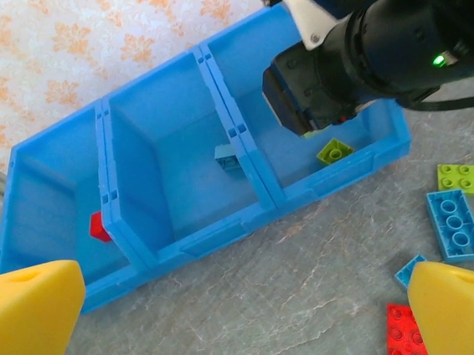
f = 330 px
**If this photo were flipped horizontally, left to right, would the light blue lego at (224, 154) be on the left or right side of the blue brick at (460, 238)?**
right

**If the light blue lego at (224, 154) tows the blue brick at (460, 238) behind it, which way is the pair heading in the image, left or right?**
left

